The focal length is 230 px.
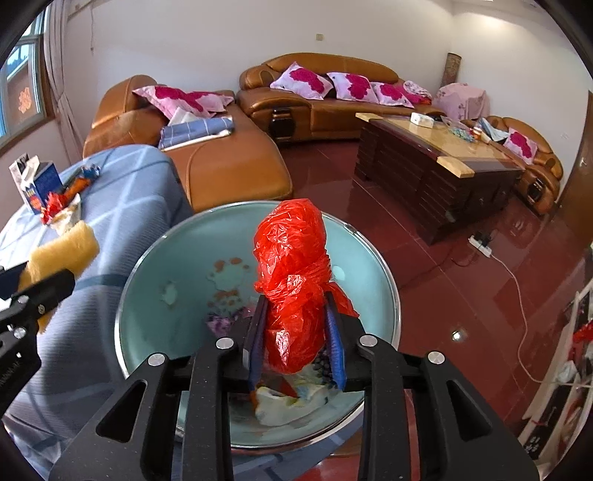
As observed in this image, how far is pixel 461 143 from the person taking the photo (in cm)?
102.3

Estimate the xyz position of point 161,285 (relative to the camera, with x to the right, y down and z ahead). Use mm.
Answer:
(-131, 42, 197)

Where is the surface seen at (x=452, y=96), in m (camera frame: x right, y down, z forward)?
(2.326, -2.142, 2.208)

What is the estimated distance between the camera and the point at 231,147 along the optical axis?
86.6 centimetres

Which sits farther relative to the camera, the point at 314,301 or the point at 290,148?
the point at 290,148

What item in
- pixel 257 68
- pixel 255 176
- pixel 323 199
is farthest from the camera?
pixel 257 68

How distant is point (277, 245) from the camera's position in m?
0.11

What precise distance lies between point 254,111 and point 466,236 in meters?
1.67

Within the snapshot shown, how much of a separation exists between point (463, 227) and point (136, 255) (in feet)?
4.85

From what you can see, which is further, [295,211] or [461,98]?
[461,98]

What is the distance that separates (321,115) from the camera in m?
1.63

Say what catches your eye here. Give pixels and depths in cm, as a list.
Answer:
- open bin [185, 266]: 22.7 cm
- knotted red plastic bag [293, 274]: 10.6 cm

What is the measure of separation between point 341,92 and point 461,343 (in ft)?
7.22

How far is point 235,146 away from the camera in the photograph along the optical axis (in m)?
0.87

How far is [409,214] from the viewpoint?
47.20 inches

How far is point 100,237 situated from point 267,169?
68.4cm

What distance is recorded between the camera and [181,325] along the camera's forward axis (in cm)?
22.8

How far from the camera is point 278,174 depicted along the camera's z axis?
0.80 meters
